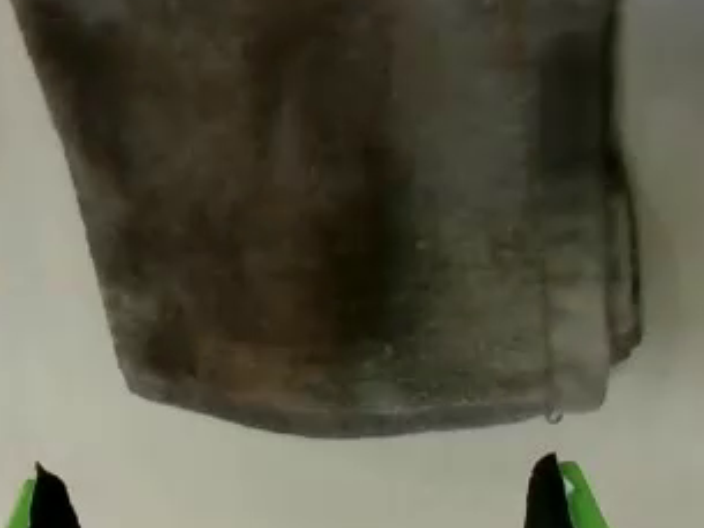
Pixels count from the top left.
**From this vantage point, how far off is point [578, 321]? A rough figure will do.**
20 cm

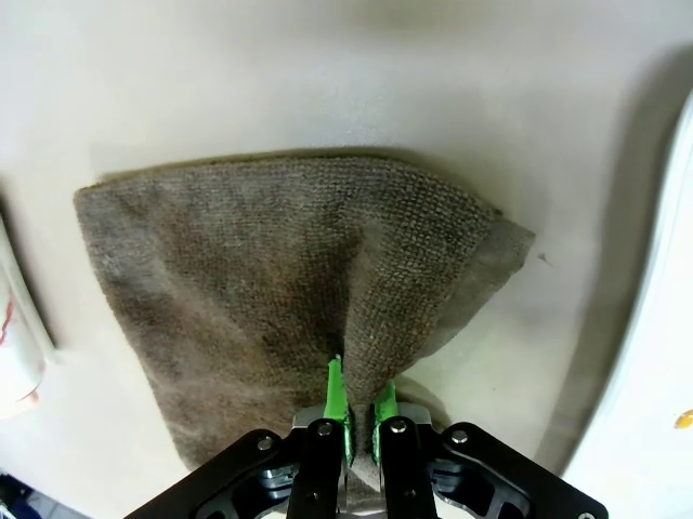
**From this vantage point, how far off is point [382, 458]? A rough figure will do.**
9 cm

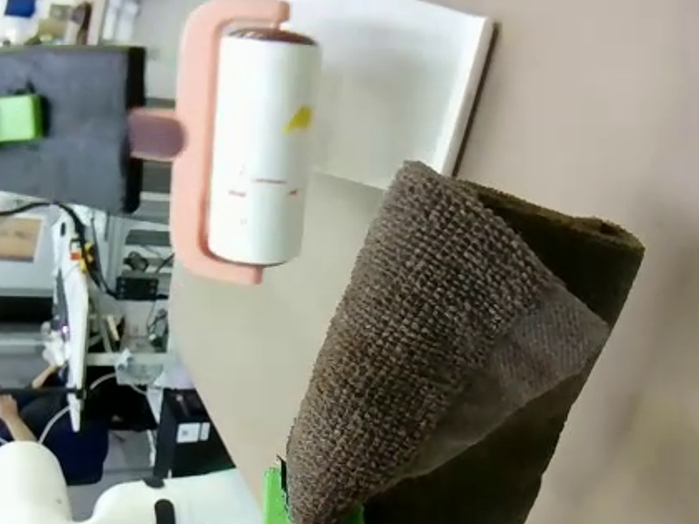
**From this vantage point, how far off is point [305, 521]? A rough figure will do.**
11 cm

